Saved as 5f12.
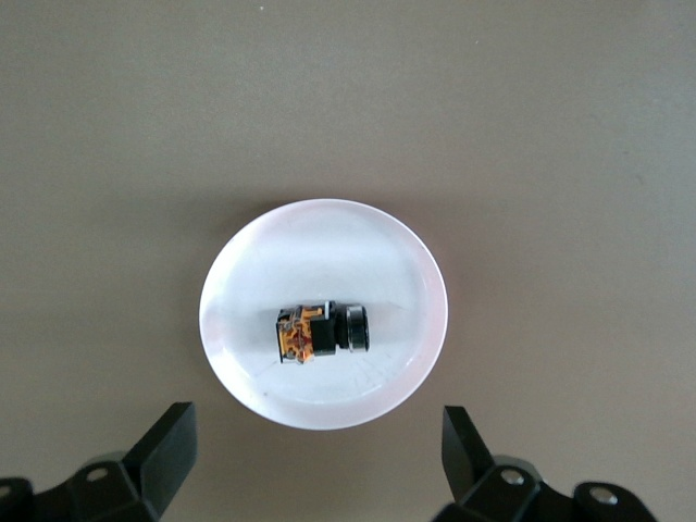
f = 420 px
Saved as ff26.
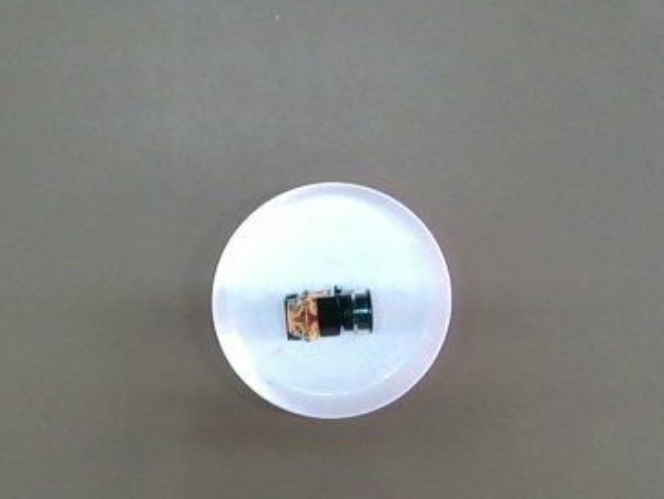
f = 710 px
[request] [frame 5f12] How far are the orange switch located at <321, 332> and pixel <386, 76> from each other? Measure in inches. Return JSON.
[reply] {"estimate_in": 7.3}
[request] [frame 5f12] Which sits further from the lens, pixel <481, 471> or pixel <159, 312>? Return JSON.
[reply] {"estimate": "pixel <159, 312>"}
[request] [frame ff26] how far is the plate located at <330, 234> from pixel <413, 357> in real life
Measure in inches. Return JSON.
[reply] {"estimate_in": 4.7}
